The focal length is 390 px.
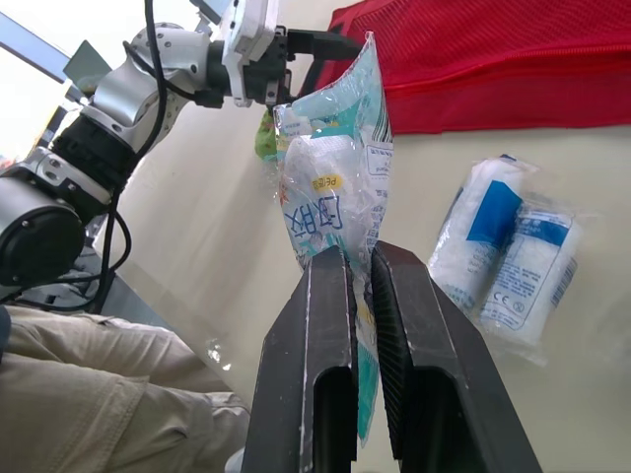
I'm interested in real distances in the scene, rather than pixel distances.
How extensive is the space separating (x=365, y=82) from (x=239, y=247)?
1.033 ft

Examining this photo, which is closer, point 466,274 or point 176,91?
point 466,274

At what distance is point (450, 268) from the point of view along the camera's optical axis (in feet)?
0.684

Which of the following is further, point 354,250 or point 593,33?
point 593,33

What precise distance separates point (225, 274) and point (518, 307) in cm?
28.9

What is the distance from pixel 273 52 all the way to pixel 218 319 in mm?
251

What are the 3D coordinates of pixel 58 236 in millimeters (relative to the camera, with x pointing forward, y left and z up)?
(315, 213, 1)

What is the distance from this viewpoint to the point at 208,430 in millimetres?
704

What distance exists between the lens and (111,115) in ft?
1.114

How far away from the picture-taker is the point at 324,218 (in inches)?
3.96

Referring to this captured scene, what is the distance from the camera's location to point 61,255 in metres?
0.325

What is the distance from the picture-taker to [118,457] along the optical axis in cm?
54.3

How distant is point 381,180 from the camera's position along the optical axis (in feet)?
0.333

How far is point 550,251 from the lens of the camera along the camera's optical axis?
180mm

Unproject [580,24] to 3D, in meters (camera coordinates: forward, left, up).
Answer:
(0.229, -0.162, 0.130)

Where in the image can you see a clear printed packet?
[331, 158]

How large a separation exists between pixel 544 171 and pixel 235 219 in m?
0.303
